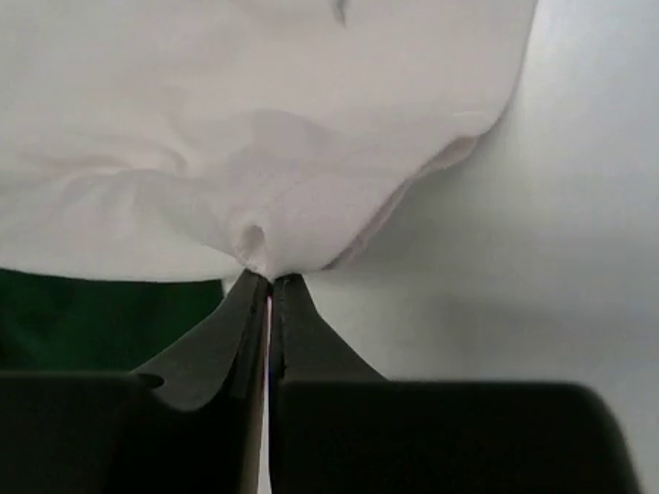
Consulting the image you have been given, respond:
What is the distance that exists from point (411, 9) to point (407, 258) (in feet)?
0.327

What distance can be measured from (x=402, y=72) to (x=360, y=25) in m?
0.026

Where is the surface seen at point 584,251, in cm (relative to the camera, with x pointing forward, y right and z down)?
(22.4, 9.7, 0.1)

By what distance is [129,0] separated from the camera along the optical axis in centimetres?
24.4

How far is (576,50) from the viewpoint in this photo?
0.209 meters

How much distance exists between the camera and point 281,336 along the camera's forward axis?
0.096 m

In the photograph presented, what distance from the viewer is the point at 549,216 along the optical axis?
0.737ft

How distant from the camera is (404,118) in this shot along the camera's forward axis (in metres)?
0.228

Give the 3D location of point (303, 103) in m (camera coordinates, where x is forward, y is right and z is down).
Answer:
(0.238, -0.011, -0.060)

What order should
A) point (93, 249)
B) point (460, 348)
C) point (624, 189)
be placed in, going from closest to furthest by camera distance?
point (624, 189) → point (460, 348) → point (93, 249)

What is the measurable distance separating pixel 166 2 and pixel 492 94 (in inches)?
5.63

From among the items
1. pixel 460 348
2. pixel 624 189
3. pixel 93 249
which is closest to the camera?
pixel 624 189

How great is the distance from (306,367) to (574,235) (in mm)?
173

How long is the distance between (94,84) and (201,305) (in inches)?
4.50

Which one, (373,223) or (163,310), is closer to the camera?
(373,223)

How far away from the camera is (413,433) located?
3.3cm

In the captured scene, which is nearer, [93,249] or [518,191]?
[518,191]

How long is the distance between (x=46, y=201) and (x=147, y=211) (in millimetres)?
57

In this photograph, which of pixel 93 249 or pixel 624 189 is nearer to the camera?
pixel 624 189

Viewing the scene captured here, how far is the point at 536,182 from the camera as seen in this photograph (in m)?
0.223

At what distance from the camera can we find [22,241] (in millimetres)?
277

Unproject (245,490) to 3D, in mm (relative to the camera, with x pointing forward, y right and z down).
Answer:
(71, -10, 30)

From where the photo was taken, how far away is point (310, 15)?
0.229 m
